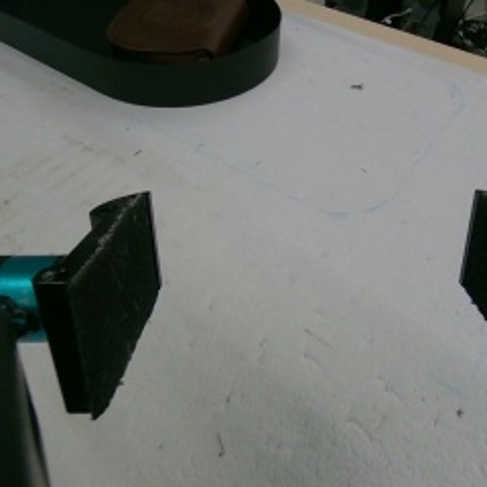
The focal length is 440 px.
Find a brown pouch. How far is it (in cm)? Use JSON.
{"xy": [175, 25], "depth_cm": 31.0}
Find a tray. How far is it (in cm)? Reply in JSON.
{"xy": [149, 82], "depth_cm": 27.9}
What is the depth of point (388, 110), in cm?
29.8
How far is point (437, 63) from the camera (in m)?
0.344
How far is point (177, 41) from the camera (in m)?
0.296
